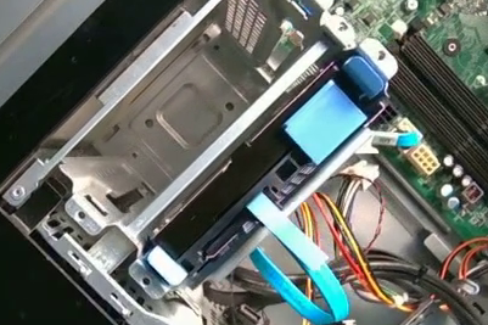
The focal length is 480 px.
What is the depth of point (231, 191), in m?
0.192
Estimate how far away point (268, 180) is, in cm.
19.2
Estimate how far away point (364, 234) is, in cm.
34.6
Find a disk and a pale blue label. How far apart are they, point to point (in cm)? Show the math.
Disk: pixel (270, 177), depth: about 19.2 cm
Pale blue label: pixel (327, 123), depth: about 18.6 cm
Gap across the image: about 3.0 cm
Depth gap = 19.2 - 18.6 = 0.6 cm
Total distance = sqrt(gap across the image^2 + depth gap^2) = sqrt(3.0^2 + 0.6^2) = 3.1 cm
